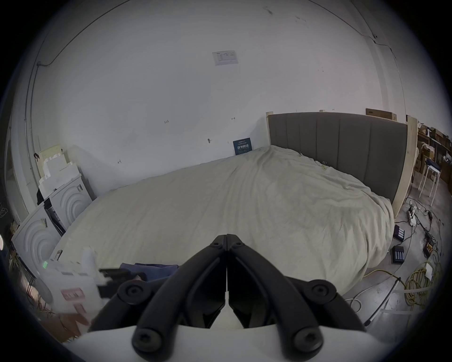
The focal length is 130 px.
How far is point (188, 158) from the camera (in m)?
1.248
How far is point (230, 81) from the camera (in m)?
1.031
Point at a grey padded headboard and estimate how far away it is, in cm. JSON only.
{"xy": [335, 141], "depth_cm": 47.2}
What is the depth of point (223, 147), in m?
1.271
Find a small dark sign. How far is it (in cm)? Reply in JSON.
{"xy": [242, 146], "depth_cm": 129.5}
